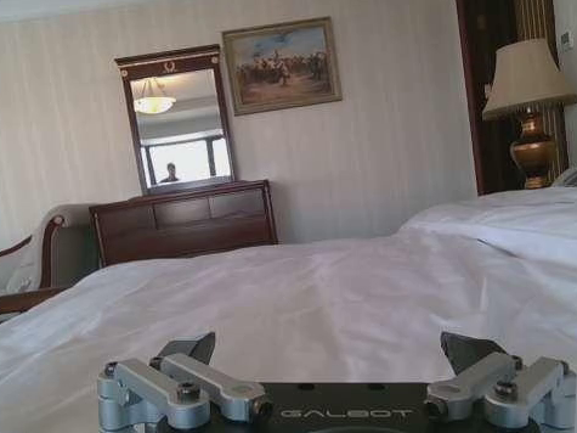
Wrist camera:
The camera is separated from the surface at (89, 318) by 2.7 feet.
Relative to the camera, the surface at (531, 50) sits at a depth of 7.2 feet.
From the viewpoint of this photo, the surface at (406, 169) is 11.8 feet away.
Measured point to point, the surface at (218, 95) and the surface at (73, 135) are 3.6 feet apart.
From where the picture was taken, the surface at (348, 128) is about 11.7 feet away.
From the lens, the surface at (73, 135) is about 11.6 feet away.
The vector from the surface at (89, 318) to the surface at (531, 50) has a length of 7.4 feet.
